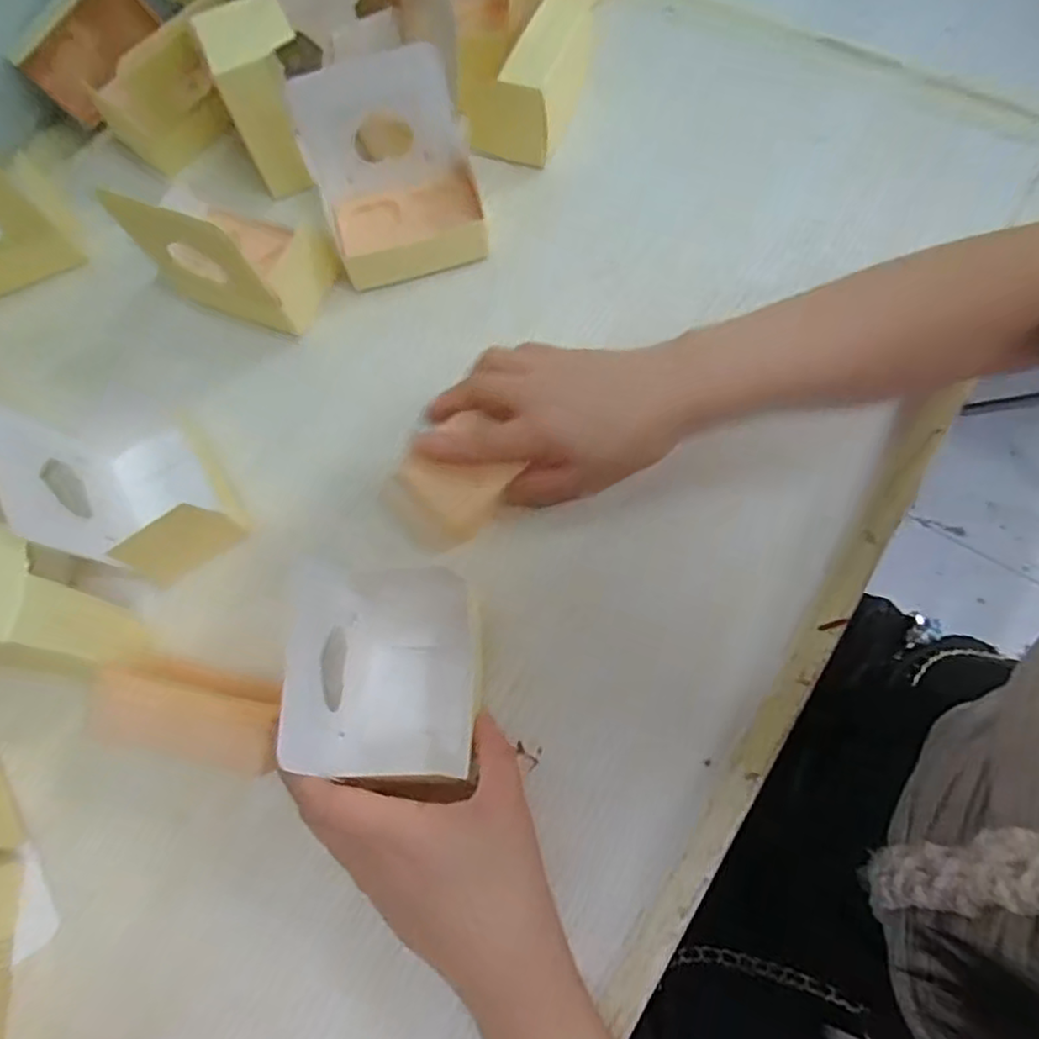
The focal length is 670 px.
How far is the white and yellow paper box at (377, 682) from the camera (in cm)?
33.7
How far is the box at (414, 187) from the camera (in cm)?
42.5
